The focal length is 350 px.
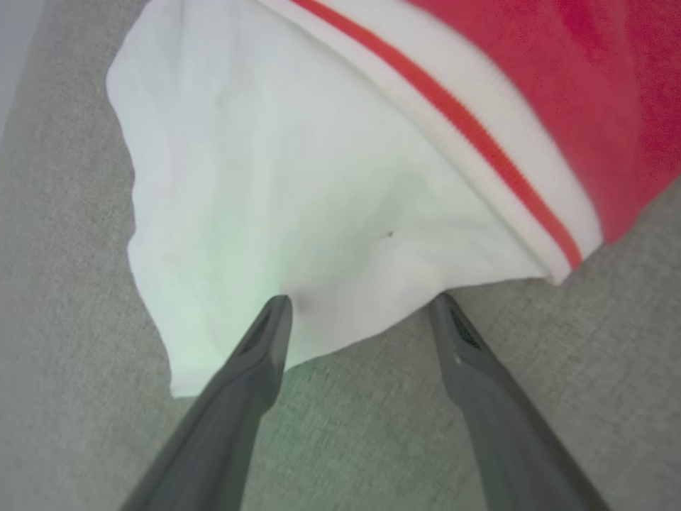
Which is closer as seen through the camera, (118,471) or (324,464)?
(324,464)

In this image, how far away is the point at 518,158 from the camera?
84 mm

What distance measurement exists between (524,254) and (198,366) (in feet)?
0.384

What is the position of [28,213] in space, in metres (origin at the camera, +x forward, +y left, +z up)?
(0.180, 0.155, 0.021)

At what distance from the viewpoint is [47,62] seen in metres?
0.181

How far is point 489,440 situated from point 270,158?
0.099m

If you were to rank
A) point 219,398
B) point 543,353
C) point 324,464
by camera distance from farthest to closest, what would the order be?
1. point 324,464
2. point 543,353
3. point 219,398

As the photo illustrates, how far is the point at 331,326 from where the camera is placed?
0.111 meters

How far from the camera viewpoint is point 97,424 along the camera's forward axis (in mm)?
155

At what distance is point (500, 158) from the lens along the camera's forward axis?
8.6 centimetres

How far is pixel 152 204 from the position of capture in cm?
13.7

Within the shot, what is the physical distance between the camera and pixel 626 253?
0.276 feet

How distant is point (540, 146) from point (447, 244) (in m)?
0.033

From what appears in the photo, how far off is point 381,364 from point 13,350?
7.77 inches

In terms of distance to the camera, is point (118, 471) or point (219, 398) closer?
point (219, 398)

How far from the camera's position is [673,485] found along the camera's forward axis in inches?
3.19

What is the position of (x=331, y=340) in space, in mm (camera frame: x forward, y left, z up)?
(111, 3, -27)

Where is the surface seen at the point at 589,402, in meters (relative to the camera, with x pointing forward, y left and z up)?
(0.087, -0.068, -0.040)

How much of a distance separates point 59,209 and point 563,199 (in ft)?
0.666

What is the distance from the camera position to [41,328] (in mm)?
172

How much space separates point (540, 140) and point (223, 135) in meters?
0.098

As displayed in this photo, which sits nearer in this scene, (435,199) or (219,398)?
(219,398)

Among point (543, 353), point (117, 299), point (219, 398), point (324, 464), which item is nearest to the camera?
point (219, 398)
